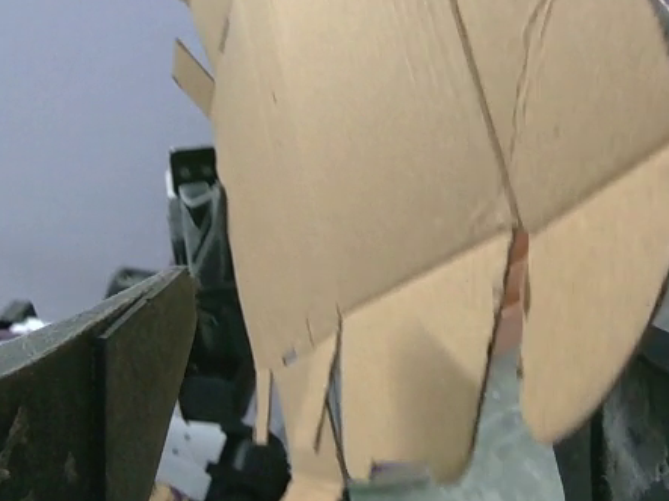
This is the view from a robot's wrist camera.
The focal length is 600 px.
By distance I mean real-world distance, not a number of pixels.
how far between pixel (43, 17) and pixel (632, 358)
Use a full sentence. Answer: Measured in 3D, the distance from pixel (43, 17) to pixel (632, 358) is 854 mm.
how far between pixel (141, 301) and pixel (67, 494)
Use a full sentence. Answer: Measured in 3D, the distance from pixel (141, 301) to pixel (67, 494) is 38 mm.
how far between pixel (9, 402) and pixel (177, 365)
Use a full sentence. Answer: Measured in 3D, the distance from pixel (9, 402) to pixel (177, 365) is 62 mm.
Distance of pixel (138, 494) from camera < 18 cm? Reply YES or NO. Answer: YES
